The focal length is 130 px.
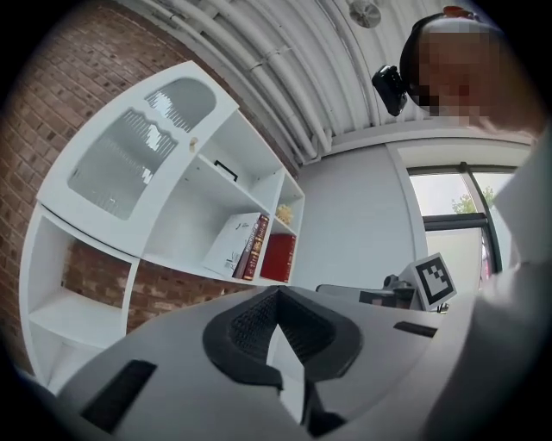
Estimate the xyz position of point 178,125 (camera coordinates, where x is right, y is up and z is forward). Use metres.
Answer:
(-0.277, 0.275, 0.266)

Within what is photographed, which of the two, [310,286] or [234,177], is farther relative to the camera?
[310,286]

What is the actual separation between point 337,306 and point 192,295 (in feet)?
2.413

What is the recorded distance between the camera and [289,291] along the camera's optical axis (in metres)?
0.097

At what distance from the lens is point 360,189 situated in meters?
1.044

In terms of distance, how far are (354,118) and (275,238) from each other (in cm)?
150.2

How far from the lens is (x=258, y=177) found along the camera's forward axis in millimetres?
827

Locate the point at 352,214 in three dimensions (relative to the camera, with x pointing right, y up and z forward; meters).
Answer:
(0.640, 0.068, 1.002)

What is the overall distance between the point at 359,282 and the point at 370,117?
5.426 feet

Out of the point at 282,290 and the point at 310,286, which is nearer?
the point at 282,290

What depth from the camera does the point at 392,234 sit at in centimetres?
76.1

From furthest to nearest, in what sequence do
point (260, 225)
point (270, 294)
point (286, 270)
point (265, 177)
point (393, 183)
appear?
point (393, 183), point (265, 177), point (286, 270), point (260, 225), point (270, 294)

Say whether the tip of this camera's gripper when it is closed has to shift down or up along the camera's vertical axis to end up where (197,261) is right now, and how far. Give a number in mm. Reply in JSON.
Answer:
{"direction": "down", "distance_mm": 123}

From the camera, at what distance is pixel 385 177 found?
936 mm

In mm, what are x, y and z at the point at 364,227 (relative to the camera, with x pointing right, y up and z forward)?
(687, -45, 901)

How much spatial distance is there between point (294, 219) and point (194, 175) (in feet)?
2.104

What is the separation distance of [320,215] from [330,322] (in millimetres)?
1180

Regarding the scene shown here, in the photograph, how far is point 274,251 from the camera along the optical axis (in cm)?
77.6

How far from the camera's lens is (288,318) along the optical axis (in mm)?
89

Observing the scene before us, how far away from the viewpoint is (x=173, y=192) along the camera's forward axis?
0.458 metres

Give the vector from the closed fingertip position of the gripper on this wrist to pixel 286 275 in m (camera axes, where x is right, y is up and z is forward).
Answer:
(0.051, -0.242, 0.581)

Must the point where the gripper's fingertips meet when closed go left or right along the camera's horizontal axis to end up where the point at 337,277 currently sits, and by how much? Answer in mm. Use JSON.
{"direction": "right", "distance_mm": 445}

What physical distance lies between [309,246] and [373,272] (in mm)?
544

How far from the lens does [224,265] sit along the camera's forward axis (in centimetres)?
41.3

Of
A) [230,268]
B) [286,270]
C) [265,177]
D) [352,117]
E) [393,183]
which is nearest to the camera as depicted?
[230,268]

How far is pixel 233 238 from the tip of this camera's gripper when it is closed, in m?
0.409

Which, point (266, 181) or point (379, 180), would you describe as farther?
point (379, 180)
